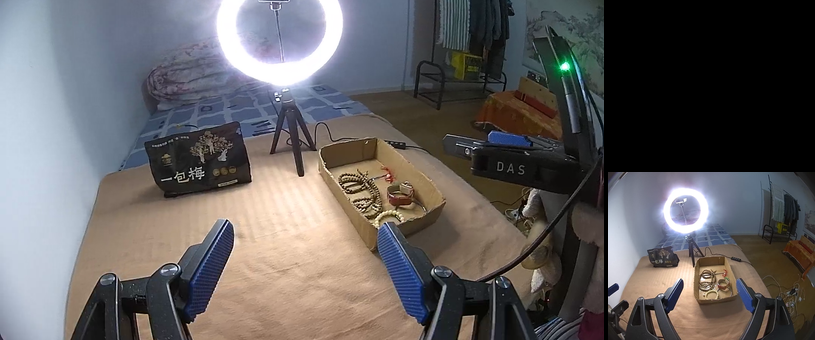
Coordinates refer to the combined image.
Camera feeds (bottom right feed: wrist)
Query: Point 670,278 is it farther from camera than the cardboard box at 728,299?
Result: Yes
Query: The black snack bag at 662,257 is it farther from camera than the tan bed cover at 659,281?
Result: Yes
Query: The small tripod at 691,251 is it farther from camera than point 738,255?
Result: No
